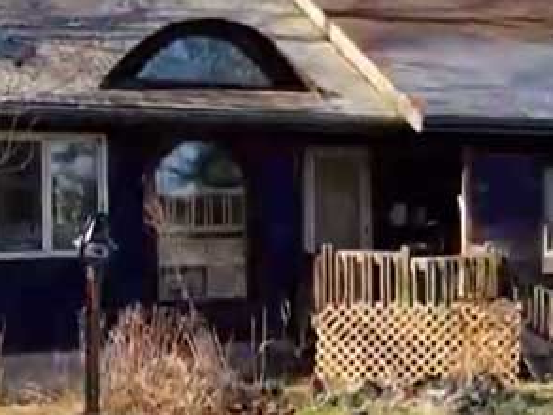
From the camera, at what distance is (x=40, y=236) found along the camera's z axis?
12.5 metres

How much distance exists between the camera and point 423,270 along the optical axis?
40.9 ft

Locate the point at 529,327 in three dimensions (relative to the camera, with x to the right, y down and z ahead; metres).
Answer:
(2.42, 1.15, 13.18)

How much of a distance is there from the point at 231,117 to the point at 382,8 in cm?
444

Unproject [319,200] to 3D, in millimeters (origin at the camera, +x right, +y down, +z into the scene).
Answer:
(433, -66, 13878)

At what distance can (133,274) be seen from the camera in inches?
505

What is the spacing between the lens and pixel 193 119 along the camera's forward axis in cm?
1231

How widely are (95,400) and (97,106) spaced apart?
9.47 feet

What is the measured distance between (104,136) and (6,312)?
1.76 meters

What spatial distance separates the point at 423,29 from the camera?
15782mm

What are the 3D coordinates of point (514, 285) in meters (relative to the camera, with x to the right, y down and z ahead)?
(2.29, 0.76, 13.28)

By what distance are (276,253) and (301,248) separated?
0.89 feet

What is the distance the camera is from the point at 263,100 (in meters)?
12.9

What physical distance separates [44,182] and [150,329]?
228cm

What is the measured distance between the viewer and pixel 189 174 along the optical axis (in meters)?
13.1

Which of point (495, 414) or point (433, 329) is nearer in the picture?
point (495, 414)

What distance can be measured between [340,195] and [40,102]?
11.6 ft

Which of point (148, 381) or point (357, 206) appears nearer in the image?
point (148, 381)

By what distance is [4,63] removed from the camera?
12545mm

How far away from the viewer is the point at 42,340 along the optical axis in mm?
12461

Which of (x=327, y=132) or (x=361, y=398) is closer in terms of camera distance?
(x=361, y=398)
